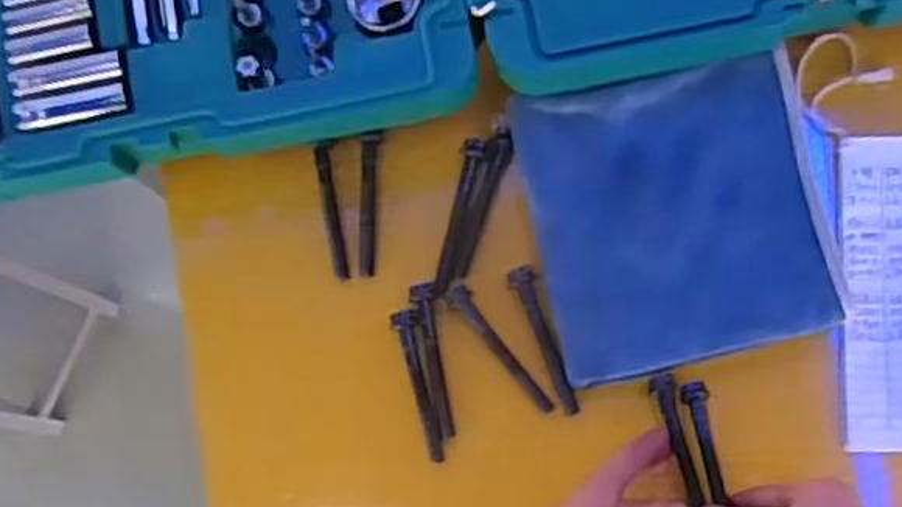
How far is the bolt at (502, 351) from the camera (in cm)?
61.5
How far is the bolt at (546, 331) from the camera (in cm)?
61.1
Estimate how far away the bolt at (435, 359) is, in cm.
61.6
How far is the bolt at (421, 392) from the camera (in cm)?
61.4
